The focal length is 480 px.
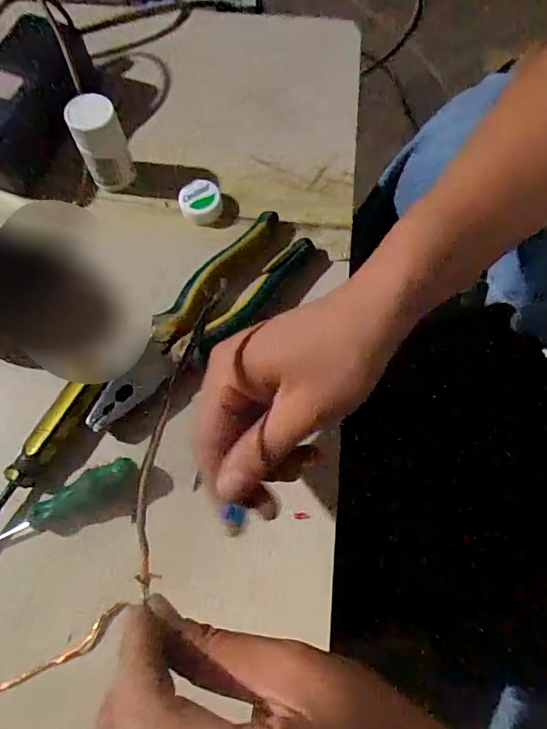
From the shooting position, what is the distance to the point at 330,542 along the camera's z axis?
0.976ft

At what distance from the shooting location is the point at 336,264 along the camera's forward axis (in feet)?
1.162

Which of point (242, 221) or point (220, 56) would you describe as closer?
point (242, 221)

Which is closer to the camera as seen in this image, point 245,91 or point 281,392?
point 281,392

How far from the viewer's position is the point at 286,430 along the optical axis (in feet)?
0.717

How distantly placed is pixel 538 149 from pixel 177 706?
0.994ft

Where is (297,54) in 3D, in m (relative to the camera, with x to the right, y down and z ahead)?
(0.019, -0.246, 0.379)

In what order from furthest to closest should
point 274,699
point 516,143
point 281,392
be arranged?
point 516,143 → point 281,392 → point 274,699

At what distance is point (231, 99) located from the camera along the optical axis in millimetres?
410

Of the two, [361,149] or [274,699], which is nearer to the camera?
[274,699]

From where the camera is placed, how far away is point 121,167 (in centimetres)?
35.7

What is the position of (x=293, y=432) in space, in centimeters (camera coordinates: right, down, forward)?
(0.9, 3.1, 21.9)

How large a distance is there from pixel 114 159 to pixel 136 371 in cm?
16.1

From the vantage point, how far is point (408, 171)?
0.387m

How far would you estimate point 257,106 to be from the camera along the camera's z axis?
0.409 meters

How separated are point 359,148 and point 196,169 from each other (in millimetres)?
155

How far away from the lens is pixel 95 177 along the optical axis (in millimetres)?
371

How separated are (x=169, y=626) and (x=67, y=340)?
255 millimetres

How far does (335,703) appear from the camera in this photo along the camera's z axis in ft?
0.522

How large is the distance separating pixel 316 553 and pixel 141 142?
1.128 ft

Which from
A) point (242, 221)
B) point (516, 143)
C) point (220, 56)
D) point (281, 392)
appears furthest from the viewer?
point (220, 56)

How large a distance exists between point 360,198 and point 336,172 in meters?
0.111

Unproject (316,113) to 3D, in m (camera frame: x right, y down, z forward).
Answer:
(0.037, -0.215, 0.411)
